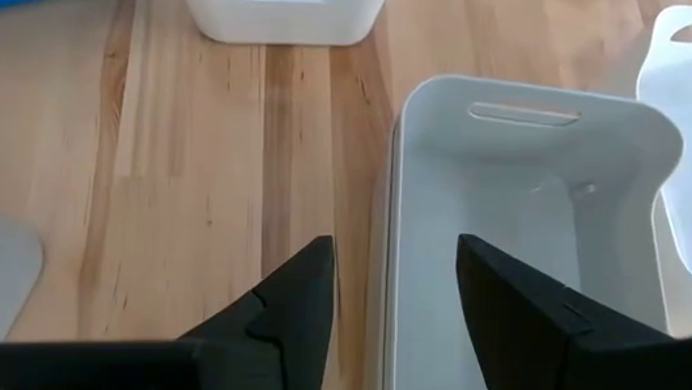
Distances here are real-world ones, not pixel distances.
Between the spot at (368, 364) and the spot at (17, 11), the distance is 0.322m.
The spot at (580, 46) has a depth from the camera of 0.342m.
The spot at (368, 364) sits 0.248m from the camera.
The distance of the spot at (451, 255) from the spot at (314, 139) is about 0.119m.
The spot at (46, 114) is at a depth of 0.266m.
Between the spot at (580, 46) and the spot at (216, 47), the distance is 0.290m.
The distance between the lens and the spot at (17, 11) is 0.282m.
